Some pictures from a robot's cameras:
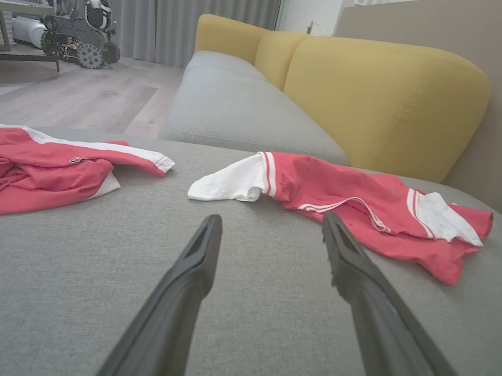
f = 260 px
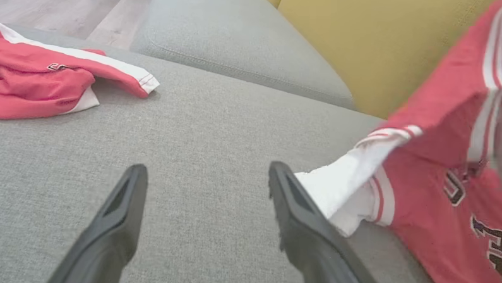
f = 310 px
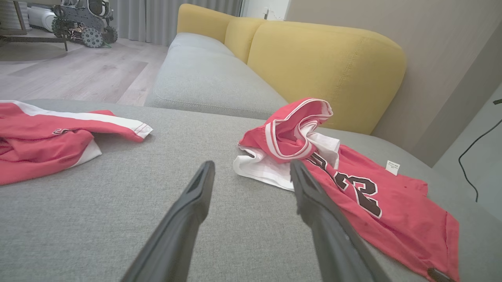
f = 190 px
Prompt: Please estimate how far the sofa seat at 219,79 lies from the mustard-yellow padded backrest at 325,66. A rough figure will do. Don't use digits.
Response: Forty-one centimetres.

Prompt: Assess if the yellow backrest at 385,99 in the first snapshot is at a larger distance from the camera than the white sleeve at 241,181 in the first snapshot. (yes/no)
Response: Yes.

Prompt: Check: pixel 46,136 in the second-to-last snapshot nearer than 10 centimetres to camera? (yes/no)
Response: No.

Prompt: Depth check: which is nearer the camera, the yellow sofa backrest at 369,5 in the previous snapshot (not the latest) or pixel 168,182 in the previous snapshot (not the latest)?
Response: Pixel 168,182 in the previous snapshot (not the latest).

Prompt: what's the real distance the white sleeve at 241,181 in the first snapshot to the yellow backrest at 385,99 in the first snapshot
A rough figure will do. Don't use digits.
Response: Sixty centimetres.

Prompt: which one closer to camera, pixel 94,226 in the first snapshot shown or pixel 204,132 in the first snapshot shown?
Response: Pixel 94,226 in the first snapshot shown.

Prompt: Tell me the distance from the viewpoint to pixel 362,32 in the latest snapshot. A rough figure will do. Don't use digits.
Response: Sixty-four centimetres.

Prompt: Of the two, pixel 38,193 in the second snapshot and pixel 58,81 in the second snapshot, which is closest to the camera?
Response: Pixel 38,193 in the second snapshot.

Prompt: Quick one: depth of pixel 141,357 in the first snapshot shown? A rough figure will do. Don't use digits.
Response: Five centimetres.

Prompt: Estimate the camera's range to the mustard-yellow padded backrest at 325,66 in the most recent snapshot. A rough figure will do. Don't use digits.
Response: Seventy-one centimetres.

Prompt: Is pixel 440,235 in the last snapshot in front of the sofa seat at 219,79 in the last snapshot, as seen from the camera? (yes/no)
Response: Yes.

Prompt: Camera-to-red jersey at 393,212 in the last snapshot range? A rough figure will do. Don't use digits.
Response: Twenty-seven centimetres.

